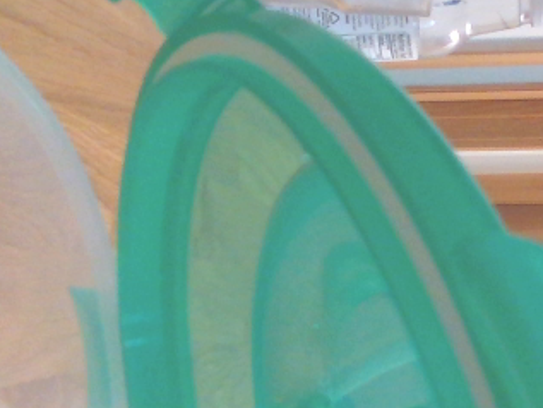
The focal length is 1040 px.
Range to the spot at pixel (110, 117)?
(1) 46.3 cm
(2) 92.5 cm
1
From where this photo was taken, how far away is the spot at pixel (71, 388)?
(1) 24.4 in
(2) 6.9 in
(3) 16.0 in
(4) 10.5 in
3
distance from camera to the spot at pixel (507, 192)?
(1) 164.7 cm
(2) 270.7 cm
2
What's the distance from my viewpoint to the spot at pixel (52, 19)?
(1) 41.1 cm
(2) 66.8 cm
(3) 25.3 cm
1
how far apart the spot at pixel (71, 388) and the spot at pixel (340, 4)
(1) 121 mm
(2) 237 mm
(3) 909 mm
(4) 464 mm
2
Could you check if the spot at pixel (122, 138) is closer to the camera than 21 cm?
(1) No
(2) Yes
1
